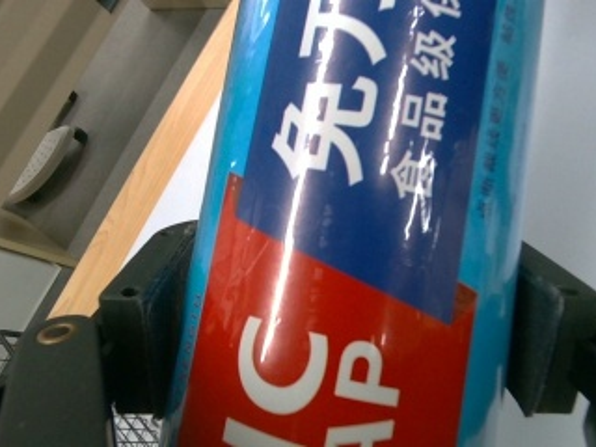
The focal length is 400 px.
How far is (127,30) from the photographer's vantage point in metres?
1.700

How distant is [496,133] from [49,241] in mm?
1585

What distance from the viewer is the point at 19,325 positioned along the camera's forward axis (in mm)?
1202

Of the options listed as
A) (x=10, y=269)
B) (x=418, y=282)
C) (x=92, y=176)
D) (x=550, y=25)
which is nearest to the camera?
(x=418, y=282)

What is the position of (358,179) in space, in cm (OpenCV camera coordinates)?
(0.9, -0.7, 6.1)

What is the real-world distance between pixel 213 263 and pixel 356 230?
0.081 feet

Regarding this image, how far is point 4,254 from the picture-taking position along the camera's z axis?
3.667ft

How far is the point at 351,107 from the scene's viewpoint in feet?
0.203

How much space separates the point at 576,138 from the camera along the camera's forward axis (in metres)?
0.230

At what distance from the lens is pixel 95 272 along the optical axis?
40.3 cm

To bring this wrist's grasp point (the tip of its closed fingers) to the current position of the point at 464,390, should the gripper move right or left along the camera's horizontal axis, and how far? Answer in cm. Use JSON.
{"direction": "right", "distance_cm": 1.9}

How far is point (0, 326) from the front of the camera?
1163mm

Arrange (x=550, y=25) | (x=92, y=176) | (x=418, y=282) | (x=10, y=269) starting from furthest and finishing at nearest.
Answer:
(x=92, y=176)
(x=10, y=269)
(x=550, y=25)
(x=418, y=282)

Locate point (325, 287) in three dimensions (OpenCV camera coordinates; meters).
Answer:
(0.004, 0.010, 0.060)

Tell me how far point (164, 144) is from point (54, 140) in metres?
1.336

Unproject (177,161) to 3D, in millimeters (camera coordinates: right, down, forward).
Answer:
(-122, -63, 406)

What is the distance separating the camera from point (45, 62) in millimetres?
1079

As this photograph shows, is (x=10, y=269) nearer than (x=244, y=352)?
No

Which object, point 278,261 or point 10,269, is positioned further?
point 10,269

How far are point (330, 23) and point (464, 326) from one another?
0.052 m

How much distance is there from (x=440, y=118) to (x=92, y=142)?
1687 millimetres

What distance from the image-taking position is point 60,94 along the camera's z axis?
114.6 centimetres

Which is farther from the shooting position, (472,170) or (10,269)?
(10,269)

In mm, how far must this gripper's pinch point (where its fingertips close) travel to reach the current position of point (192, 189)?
271

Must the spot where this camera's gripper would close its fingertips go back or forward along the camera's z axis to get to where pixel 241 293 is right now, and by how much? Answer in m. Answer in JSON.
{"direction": "back", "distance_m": 0.049}

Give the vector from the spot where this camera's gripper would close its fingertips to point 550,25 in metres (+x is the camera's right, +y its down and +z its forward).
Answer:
(0.155, -0.134, 0.149)
